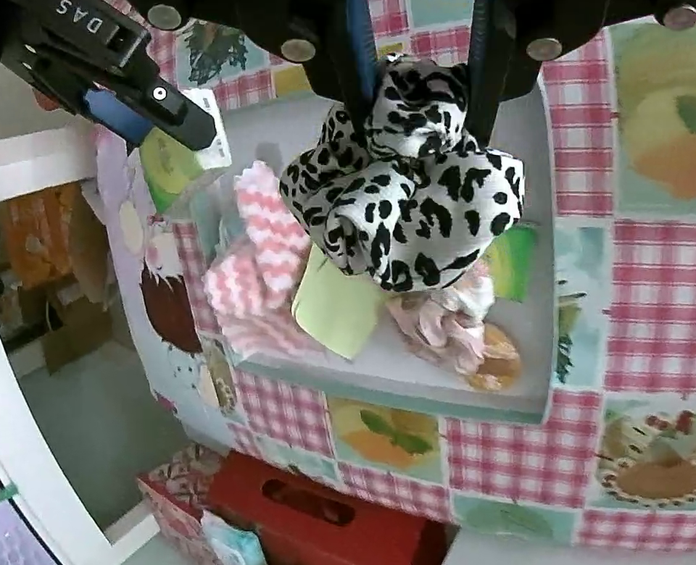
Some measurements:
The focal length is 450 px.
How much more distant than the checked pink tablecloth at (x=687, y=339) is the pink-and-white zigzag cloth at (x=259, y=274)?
11.3 cm.

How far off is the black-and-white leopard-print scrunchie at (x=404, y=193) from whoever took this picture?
9.6 cm.

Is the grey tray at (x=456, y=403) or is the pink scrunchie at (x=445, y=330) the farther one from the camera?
The grey tray.

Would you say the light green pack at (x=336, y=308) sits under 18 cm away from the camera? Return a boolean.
False

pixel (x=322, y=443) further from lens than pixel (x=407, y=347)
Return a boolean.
True

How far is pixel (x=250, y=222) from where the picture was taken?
31.9 cm.

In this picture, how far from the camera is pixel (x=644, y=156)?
20.3 cm.

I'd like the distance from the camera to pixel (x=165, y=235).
45.8 cm.

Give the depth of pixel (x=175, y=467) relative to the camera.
72.3 cm.

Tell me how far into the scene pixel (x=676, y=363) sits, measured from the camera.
23.1 cm.

